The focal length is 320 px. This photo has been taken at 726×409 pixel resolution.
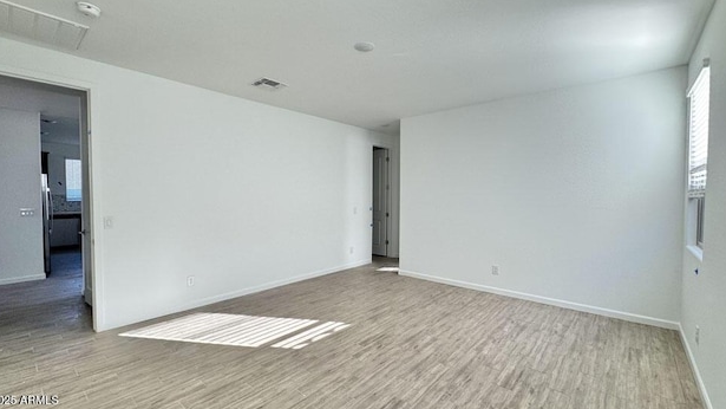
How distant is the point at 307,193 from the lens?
5396 millimetres

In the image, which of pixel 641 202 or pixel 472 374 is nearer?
pixel 472 374

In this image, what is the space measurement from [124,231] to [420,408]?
3.41 metres

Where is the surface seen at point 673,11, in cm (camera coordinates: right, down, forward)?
(225, -140, 232)

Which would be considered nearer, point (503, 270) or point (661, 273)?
point (661, 273)

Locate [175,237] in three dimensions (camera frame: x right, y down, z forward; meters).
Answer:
(-2.25, 0.39, 3.85)

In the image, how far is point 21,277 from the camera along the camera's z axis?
514 cm

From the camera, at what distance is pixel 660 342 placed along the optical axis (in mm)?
3075

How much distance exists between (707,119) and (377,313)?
3.48 m

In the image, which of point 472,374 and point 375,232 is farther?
point 375,232

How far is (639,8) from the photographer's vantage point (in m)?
2.29

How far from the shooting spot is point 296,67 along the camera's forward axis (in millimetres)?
3376

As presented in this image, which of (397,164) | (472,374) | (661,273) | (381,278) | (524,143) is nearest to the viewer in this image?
(472,374)

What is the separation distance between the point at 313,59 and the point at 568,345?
3.67 m

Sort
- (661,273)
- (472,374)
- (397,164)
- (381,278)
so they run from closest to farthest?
(472,374), (661,273), (381,278), (397,164)

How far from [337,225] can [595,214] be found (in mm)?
3903

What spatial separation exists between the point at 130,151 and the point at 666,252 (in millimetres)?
5837

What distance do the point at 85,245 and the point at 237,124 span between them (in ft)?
8.55

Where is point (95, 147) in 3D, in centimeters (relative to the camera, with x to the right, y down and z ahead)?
(-270, -58, 325)

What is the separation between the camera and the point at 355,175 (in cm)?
633

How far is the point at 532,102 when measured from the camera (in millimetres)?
4216

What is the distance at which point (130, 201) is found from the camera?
3501 millimetres

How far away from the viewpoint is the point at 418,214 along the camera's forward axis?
5.44 m
